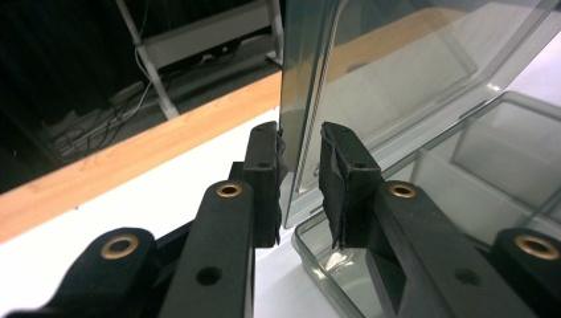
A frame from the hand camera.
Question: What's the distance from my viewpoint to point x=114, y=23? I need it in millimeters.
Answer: Around 1592 mm.

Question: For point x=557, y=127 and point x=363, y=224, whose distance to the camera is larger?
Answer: Point x=557, y=127.

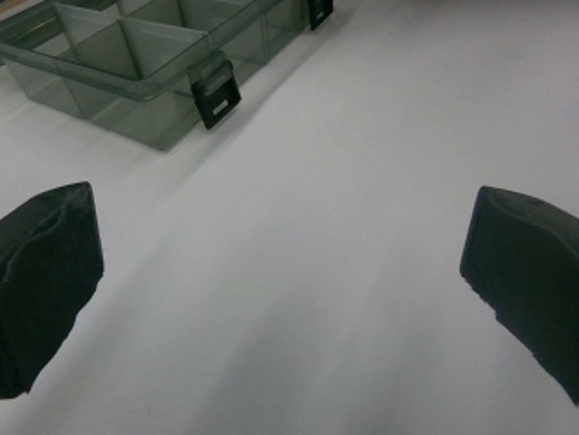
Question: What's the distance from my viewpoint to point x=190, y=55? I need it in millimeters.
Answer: Around 179 mm.

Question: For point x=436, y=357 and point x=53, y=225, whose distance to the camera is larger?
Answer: Point x=436, y=357.

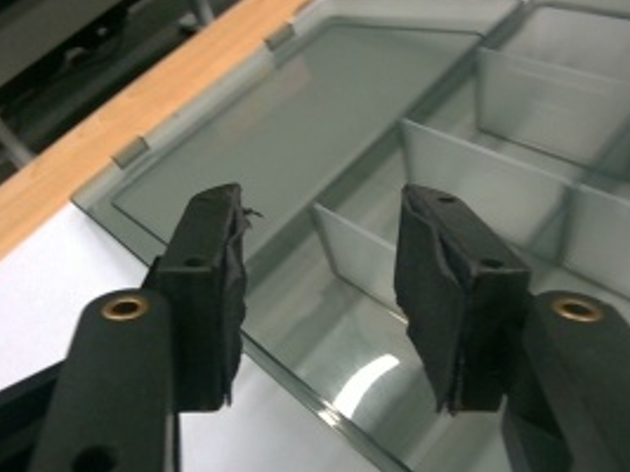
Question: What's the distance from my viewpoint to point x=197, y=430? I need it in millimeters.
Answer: Around 177 mm.

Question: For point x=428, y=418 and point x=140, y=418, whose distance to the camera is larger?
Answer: Point x=428, y=418.

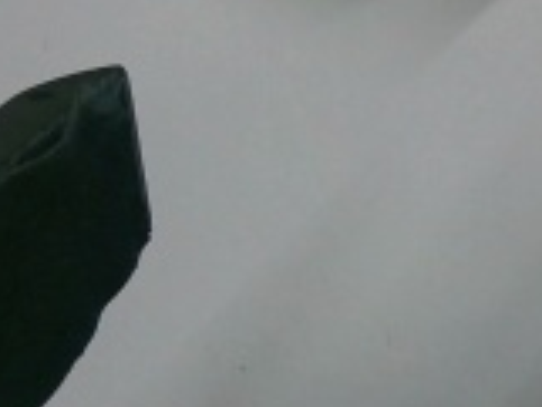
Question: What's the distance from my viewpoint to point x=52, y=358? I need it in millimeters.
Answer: Around 84 mm.

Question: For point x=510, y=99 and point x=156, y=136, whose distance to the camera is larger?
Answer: Point x=156, y=136.

